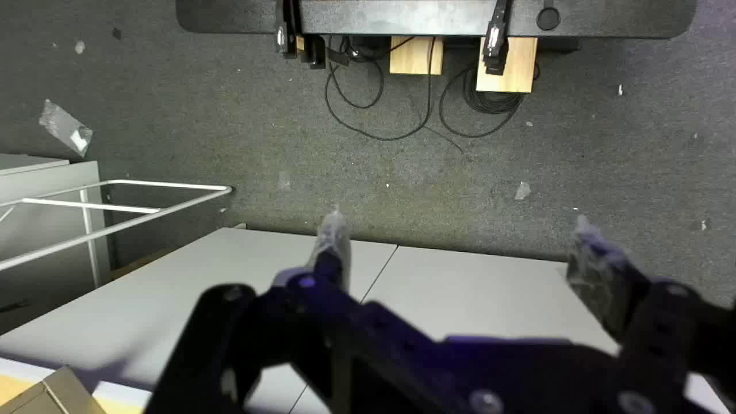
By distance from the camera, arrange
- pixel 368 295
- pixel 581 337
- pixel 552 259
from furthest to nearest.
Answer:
pixel 552 259 > pixel 368 295 > pixel 581 337

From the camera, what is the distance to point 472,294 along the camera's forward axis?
3.386ft

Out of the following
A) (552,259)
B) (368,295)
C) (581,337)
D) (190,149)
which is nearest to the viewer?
(581,337)

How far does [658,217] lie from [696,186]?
12.3cm

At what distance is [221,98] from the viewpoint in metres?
1.505

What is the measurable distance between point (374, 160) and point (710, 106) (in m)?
0.937

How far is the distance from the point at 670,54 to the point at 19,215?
211.9 cm

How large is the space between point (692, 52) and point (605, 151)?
0.317m

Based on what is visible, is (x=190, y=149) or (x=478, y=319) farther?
(x=190, y=149)

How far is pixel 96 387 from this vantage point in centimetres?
65.4

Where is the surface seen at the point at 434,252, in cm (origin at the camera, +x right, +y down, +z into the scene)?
(20.0, 14.8, 133.8)

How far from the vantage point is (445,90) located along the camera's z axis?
1297mm

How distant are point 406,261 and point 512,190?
1.297ft

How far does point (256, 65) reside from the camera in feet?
4.749

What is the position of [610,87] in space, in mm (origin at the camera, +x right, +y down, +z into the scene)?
(667, -332, 1176)

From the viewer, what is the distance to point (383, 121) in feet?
4.479

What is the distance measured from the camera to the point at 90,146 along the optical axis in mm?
1723

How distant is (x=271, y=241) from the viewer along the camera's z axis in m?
1.469

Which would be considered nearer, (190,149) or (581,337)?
(581,337)

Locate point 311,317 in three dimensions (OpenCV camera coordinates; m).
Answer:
(-0.014, 0.027, 0.102)

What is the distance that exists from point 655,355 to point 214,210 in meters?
1.656

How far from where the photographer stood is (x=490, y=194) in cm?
131.9

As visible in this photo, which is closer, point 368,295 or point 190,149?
point 368,295
